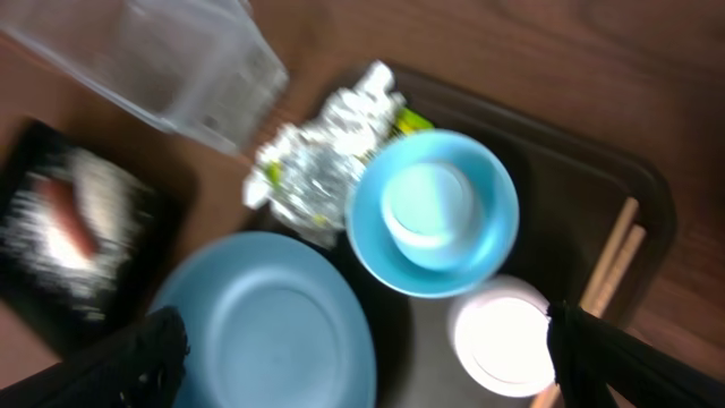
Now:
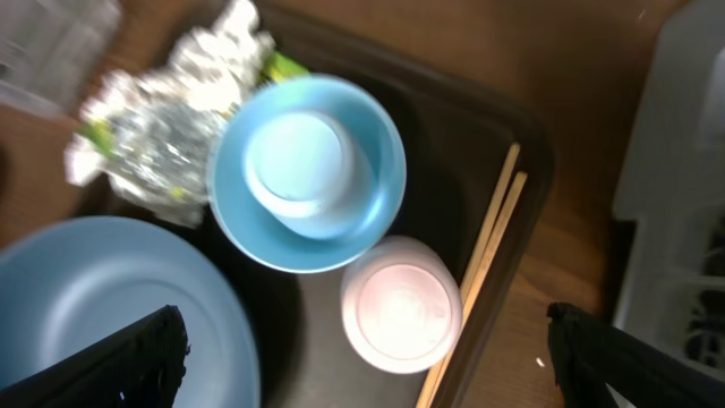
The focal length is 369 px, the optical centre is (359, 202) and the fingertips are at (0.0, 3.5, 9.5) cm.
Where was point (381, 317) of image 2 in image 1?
[489, 343]
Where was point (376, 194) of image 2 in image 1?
[488, 236]
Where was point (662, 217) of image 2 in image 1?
out of view
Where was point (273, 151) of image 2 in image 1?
[405, 192]
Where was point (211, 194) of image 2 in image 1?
[348, 222]
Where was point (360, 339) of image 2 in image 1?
[471, 361]
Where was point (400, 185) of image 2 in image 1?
[511, 229]
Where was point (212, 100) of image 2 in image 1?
[351, 146]
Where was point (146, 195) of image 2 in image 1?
[296, 219]
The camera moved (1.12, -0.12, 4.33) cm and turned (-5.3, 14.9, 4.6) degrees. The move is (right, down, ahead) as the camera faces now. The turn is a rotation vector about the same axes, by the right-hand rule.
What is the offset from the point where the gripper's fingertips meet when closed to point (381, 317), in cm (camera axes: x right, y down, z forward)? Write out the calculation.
In image 1: (489, 343)
Lens distortion: small
Without the rotation = (489, 343) rotated by (5.3, -14.9, -4.6) degrees = (394, 292)
Disparity in y = 292 − 317 = -25 px
Pixels from centre = 292 − 202 = 90 px
Depth = (focal length × move down − pixels from centre × move ahead) / disparity = (369 × (-0.12) − 90 × 4.33) / (-25) = (-44.28 − 389.7) / (-25) = -433.98 / (-25) = 17.4 cm
Right of the camera = (x − centre x) × depth / focal length = (381 − 359) × 17.4 / 369 = 1.0 cm
Down from the camera = (y − centre y) × depth / focal length = (317 − 202) × 17.4 / 369 = 5.4 cm
Offset = (right, down, depth) − fingertips = (1.0, 5.4, 17.4) − (0.0, 3.5, 9.5) = (1.0, 1.9, 7.9) cm
Between the fingers? no
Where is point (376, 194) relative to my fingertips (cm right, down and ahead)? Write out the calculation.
In image 1: (488, 236)
Lens distortion: small
Without the rotation = (488, 236) rotated by (5.3, -14.9, -4.6) degrees = (388, 195)
Disparity in x = 388 − 376 = 12 px
Pixels from centre = 388 − 359 = 29 px
Depth = (focal length × move right − pixels from centre × move ahead) / disparity = (369 × 1.12 − 29 × 4.33) / 12 = (413.28 − 125.57) / 12 = 287.71 / 12 = 24.0 cm
Right of the camera = (x − centre x) × depth / focal length = (376 − 359) × 24.0 / 369 = 1.1 cm
Down from the camera = (y − centre y) × depth / focal length = (194 − 202) × 24.0 / 369 = -0.5 cm
Offset = (right, down, depth) − fingertips = (1.1, -0.5, 24.0) − (0.0, 3.5, 9.5) = (1.1, -4.0, 14.5) cm
Between the fingers? no
